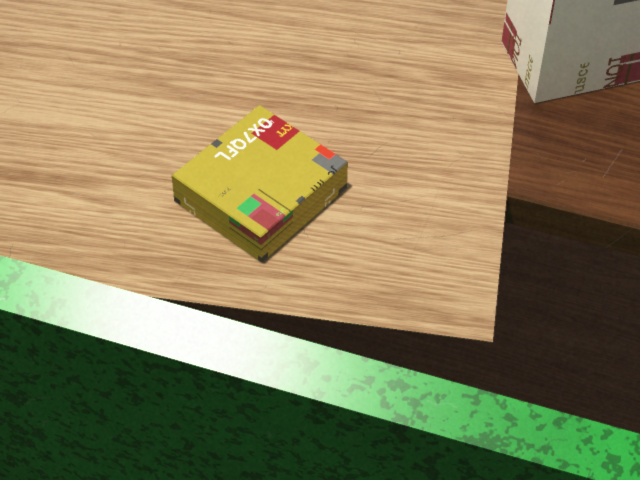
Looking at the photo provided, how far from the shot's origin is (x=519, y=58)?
95.1cm

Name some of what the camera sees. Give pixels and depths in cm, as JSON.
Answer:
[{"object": "box", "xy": [260, 182], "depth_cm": 86.3}]

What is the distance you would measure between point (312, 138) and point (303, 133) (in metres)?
0.033

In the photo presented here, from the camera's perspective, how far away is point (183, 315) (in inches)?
17.95

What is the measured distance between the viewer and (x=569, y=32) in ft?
2.949

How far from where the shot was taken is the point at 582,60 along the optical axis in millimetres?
923

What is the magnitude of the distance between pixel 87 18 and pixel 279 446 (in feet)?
1.938

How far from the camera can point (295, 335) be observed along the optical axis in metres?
1.626

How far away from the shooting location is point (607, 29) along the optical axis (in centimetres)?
90.7

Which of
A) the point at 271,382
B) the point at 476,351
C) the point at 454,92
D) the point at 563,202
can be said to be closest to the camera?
the point at 271,382

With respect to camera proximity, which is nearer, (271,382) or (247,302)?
(271,382)

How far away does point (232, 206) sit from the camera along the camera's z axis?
33.49 inches

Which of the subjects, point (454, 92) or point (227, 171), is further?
point (454, 92)

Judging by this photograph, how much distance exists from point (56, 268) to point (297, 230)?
14.9 cm

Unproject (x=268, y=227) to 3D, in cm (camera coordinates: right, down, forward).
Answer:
(-3.1, -0.7, 84.1)

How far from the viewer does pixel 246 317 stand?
164.1 cm

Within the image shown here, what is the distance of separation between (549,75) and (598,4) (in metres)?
0.061

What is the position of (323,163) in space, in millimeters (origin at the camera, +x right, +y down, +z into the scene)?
(2, -47, 873)
